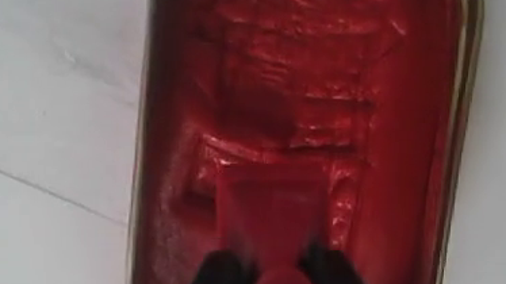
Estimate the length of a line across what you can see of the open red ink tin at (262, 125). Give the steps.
Real size ≈ 8.8 cm
Edge pixels: (141, 114), (460, 144)
Size in the image = √((460 - 141)² + (144 - 114)²) = 320 px
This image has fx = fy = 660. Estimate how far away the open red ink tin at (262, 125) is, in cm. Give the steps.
Depth = focal length × real size / size in the image = 660 × 8.8 / 320 = 18.2 cm
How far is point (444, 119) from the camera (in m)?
0.181
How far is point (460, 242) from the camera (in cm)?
19.8
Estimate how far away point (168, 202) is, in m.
0.177
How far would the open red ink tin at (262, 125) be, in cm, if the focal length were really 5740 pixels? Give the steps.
Depth = focal length × real size / size in the image = 5740 × 8.8 / 320 = 157.9 cm
